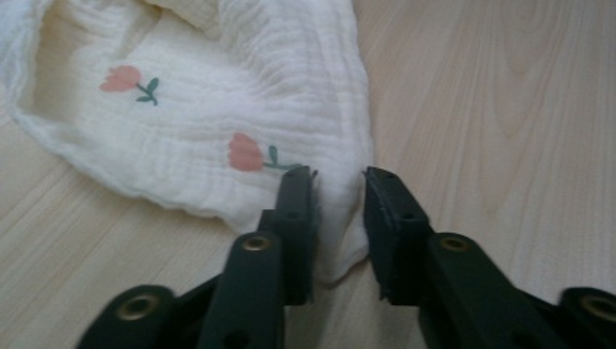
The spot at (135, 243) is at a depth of 104 mm.
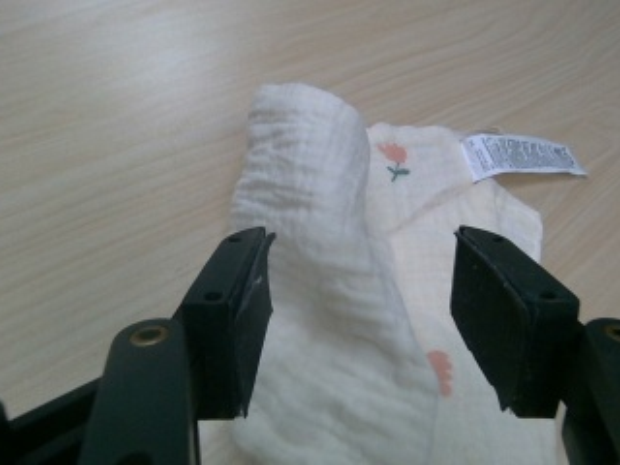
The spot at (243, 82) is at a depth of 264 mm.
